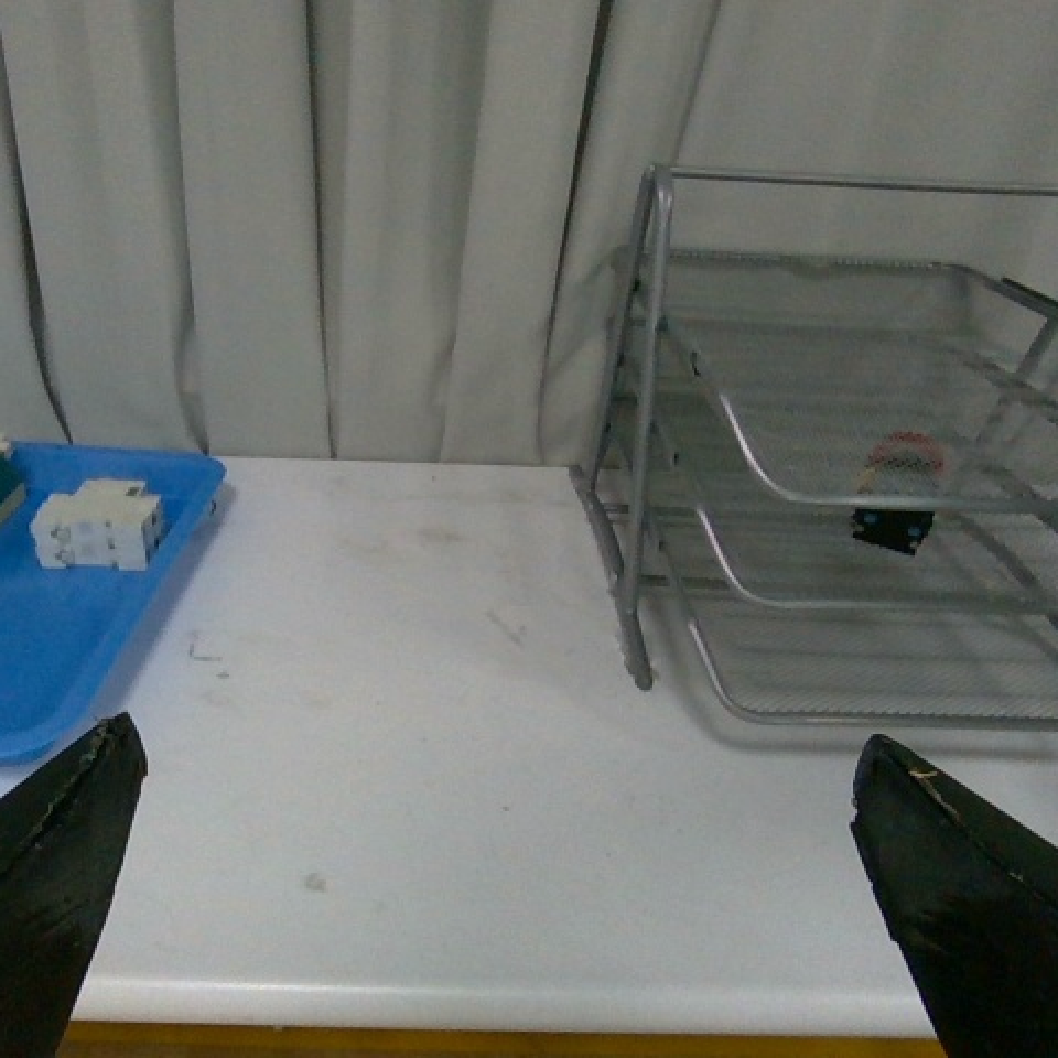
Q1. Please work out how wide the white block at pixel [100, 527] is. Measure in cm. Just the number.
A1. 8.1

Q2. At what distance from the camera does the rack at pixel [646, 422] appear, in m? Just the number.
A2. 0.498

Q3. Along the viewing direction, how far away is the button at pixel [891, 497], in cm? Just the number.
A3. 37.6

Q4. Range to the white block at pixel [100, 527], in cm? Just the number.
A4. 56.3

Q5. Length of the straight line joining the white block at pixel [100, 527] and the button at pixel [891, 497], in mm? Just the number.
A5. 445

